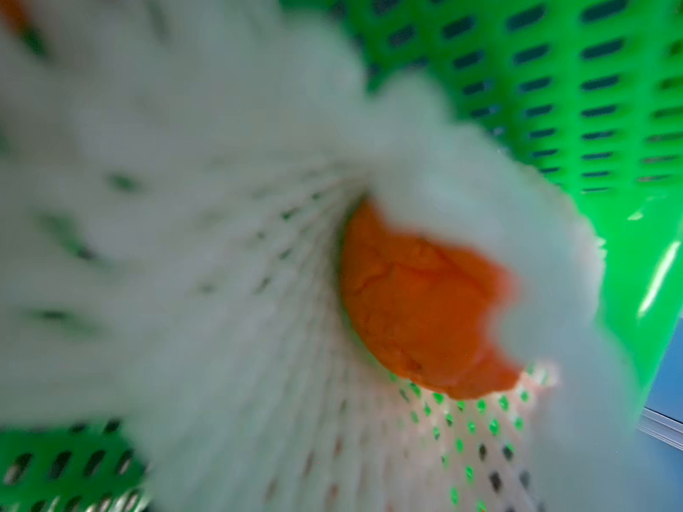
Looking at the image, is the green perforated basket located at (621,93) situated on the gripper's left or right? right
wrist view, fingers at the green perforated basket located at (621,93), up or down? up
how far till the fingertips are even with the green perforated basket located at (621,93)
Measure in cm. Digits only. 0.9
